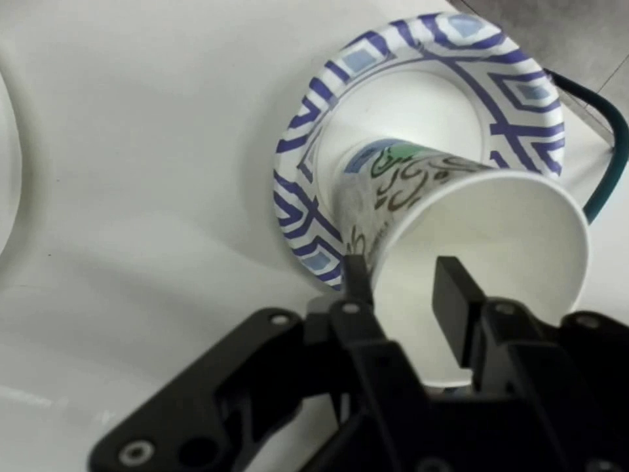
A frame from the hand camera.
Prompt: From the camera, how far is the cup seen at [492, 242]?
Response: Around 21.0 cm

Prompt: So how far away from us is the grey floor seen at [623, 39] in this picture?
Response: Around 110.8 cm

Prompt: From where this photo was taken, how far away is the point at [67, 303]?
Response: Around 27.4 cm

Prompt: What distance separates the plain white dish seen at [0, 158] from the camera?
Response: Around 22.0 cm

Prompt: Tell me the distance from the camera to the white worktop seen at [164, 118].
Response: Around 24.0 cm

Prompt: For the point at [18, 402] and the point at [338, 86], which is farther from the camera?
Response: The point at [18, 402]

